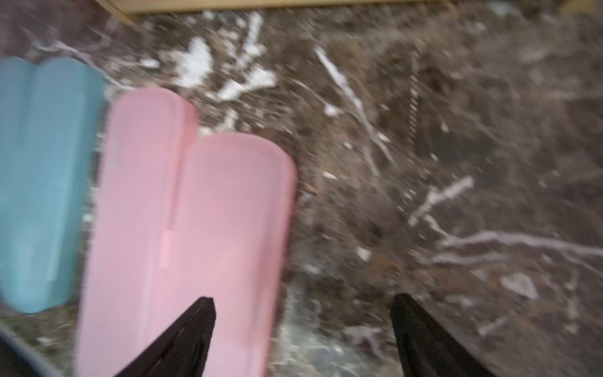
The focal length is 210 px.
After the wrist spins the camera 360 degrees about its viewing axis, where does the pink case at (195, 202) appear, left or right?
left

If this photo were flipped top-to-bottom, on which side would the pink case at (195, 202) appear, left or right?
left

